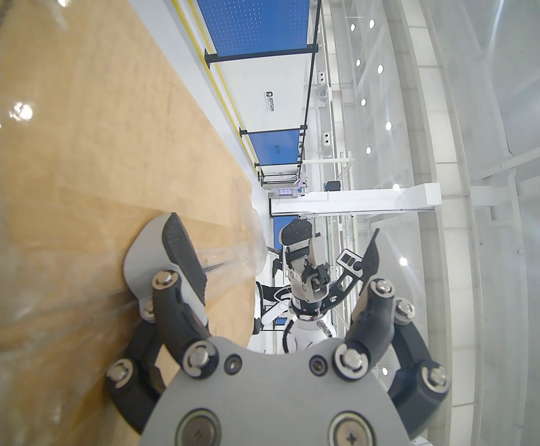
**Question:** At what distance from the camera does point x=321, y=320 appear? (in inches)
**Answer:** 13.4 in

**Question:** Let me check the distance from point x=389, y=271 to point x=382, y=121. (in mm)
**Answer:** 9237 mm

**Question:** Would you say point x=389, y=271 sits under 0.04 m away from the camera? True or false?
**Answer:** false

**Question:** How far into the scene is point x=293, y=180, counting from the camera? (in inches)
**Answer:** 236.7 in

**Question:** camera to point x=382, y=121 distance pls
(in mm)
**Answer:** 7459 mm

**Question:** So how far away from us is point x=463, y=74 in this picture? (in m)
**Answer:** 5.384 m

